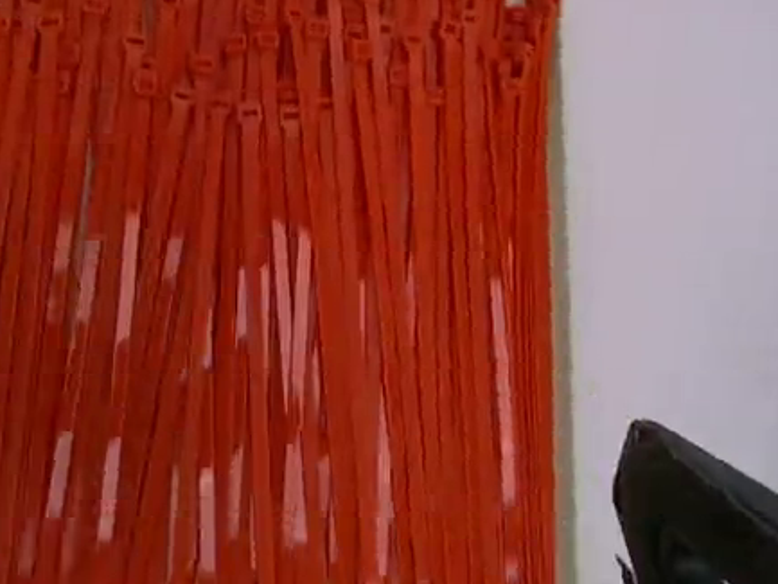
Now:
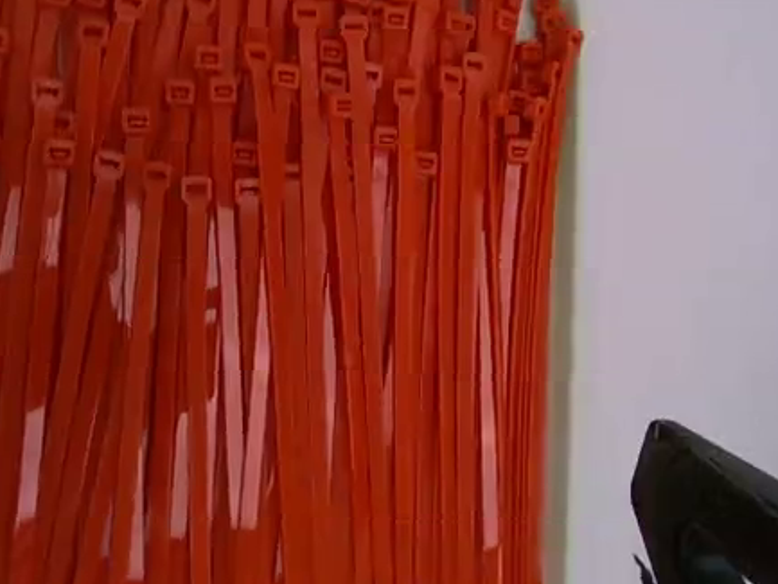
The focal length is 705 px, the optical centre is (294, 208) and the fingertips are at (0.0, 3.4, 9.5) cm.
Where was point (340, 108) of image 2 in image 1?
[361, 53]
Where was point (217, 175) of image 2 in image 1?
[266, 104]
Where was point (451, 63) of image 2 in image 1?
[451, 19]
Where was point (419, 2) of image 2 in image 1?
out of view
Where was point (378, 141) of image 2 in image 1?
[393, 80]
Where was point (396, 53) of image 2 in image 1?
[405, 11]
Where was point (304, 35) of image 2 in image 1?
out of view
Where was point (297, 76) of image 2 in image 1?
[326, 28]
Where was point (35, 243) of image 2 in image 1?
[126, 155]
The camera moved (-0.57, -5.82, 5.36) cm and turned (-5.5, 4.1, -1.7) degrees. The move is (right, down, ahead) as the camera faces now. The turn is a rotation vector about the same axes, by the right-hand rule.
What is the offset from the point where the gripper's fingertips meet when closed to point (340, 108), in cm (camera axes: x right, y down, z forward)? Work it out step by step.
Match in image 1: (361, 53)
Lens distortion: small
With the camera's turn undone = (361, 53) rotated by (5.5, -4.1, 1.7) degrees = (317, -17)
Parallax in y = -17 - 108 = -125 px
Pixels from centre = -17 - 208 = -225 px
Depth = (focal length * move down - pixels from centre * move ahead) / parallax = (705 * (-5.82) - (-225) * 5.36) / (-125) = (-4103.1 - (-1206)) / (-125) = -2897.1 / (-125) = 23.2 cm
Right of the camera = (x - centre x) * depth / focal length = (340 - 294) * 23.2 / 705 = 1.5 cm
Down from the camera = (y - centre y) * depth / focal length = (108 - 208) * 23.2 / 705 = -3.3 cm
From the fingertips = (right, down, depth) - fingertips = (1.5, -3.3, 23.2) - (0.0, 3.4, 9.5) = (1.5, -6.7, 13.7) cm
Between the fingers? no
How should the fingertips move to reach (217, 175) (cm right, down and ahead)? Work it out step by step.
Match in image 1: (266, 104)
Lens distortion: small
With the camera's turn undone = (266, 104) rotated by (5.5, -4.1, 1.7) degrees = (218, 31)
Parallax in y = 31 - 175 = -144 px
Pixels from centre = 31 - 208 = -177 px
Depth = (focal length * move down - pixels from centre * move ahead) / parallax = (705 * (-5.82) - (-177) * 5.36) / (-144) = (-4103.1 - (-948.72)) / (-144) = -3154.38 / (-144) = 21.9 cm
Right of the camera = (x - centre x) * depth / focal length = (217 - 294) * 21.9 / 705 = -2.4 cm
Down from the camera = (y - centre y) * depth / focal length = (175 - 208) * 21.9 / 705 = -1.0 cm
From the fingertips = (right, down, depth) - fingertips = (-2.4, -1.0, 21.9) - (0.0, 3.4, 9.5) = (-2.4, -4.4, 12.4) cm
Between the fingers? no
